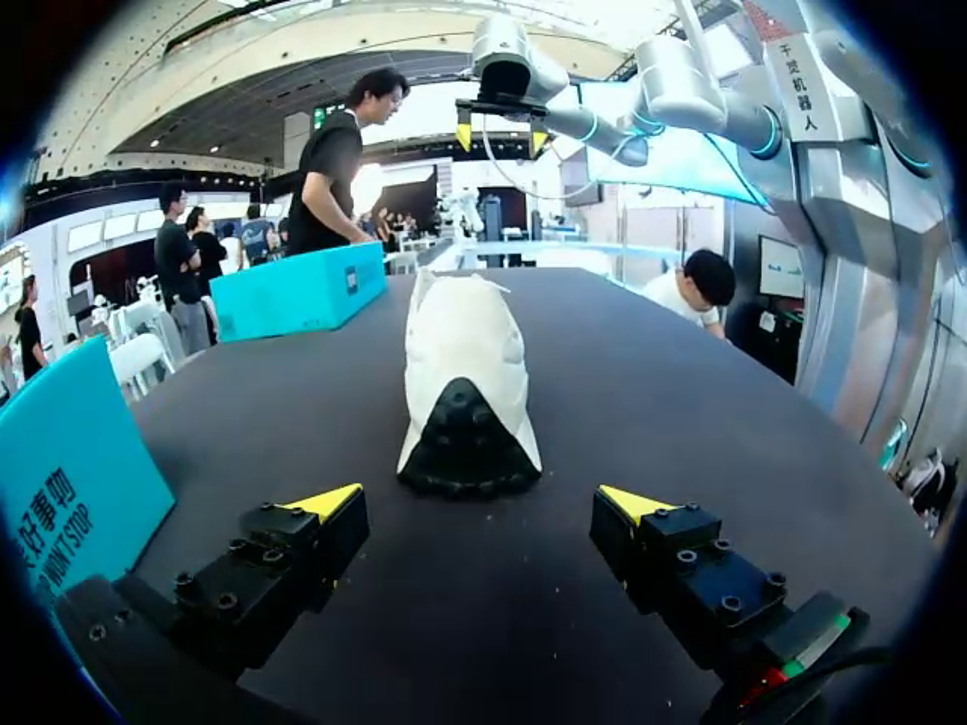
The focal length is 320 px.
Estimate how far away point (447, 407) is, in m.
0.150
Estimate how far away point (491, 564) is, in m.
0.139
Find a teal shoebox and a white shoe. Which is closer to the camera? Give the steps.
Teal shoebox: pixel (304, 293), depth ≈ 48.9 cm
White shoe: pixel (472, 441), depth ≈ 16.1 cm
Comparison: 16.1 < 48.9
Closer: white shoe
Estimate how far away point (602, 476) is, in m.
0.190
